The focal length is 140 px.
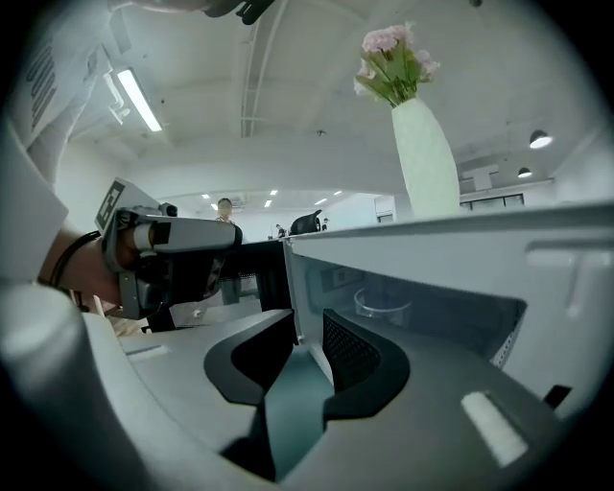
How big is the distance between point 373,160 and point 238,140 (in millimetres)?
3925

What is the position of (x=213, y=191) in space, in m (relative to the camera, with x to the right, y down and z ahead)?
(-1.980, -1.038, 2.625)

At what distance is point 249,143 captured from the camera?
2767mm

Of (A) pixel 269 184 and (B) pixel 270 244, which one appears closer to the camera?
(B) pixel 270 244

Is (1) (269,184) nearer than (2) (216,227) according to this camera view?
No

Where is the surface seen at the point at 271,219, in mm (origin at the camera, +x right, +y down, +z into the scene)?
(-1604, -943, 6088)

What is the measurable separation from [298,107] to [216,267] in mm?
3429

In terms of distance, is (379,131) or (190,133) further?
(379,131)

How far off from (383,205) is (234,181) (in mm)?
5472

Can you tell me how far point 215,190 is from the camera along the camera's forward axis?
2.65m

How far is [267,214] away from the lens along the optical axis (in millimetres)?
6003

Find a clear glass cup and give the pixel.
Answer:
[381, 305]

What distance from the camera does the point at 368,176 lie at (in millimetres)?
4059

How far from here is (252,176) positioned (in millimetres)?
2906

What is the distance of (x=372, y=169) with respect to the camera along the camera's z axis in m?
4.09

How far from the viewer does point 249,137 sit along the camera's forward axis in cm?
274.2

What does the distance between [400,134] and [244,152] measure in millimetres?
3507

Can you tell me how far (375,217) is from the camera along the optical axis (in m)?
5.96
